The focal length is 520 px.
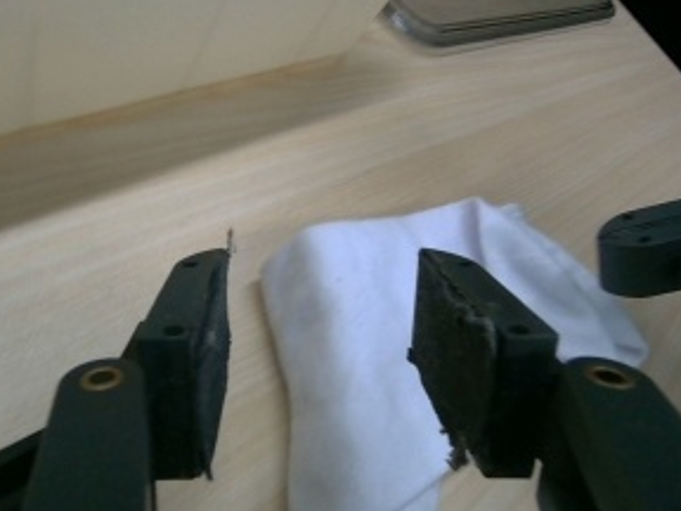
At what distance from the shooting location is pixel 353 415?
5.98 inches

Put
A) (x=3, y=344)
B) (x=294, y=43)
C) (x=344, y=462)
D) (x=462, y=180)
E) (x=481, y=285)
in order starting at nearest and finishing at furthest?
1. (x=481, y=285)
2. (x=3, y=344)
3. (x=344, y=462)
4. (x=294, y=43)
5. (x=462, y=180)

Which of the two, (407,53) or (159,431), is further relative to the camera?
(407,53)

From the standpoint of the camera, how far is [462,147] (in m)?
0.27

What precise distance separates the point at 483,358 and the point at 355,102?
188mm

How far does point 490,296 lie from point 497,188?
0.655ft

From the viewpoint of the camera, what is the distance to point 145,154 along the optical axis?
0.17 meters

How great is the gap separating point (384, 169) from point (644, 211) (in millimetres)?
97

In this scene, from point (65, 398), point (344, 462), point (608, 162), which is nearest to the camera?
point (65, 398)

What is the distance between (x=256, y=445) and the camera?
14.6 centimetres

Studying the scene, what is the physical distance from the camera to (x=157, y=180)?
6.57 inches

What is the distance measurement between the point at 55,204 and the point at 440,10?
0.26 metres

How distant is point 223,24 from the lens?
159 millimetres

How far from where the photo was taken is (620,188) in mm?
337

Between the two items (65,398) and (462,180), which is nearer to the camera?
(65,398)

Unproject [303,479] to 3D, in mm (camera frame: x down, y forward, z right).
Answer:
(63, 145, -11)

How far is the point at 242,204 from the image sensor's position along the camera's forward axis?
0.18m

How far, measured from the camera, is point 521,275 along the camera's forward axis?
0.746 ft

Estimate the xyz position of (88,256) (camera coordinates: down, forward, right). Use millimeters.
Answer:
(0, 143, -74)

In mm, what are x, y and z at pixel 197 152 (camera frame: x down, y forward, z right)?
(-37, 181, -52)

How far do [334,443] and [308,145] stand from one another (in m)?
0.12

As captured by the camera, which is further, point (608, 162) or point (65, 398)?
point (608, 162)

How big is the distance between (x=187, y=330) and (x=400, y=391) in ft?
0.35
